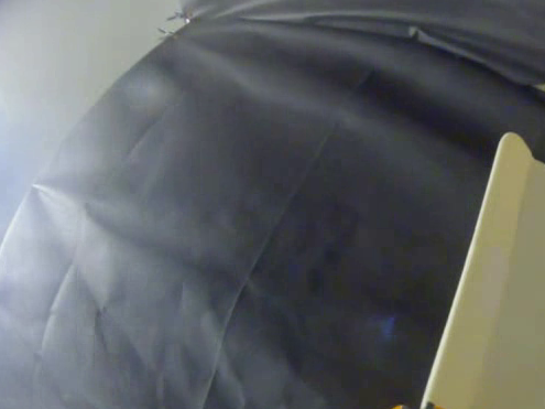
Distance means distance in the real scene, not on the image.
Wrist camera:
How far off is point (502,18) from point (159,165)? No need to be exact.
~75 cm
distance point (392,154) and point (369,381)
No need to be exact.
~41 cm
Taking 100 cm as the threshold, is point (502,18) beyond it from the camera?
no
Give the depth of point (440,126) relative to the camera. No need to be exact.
~60 cm
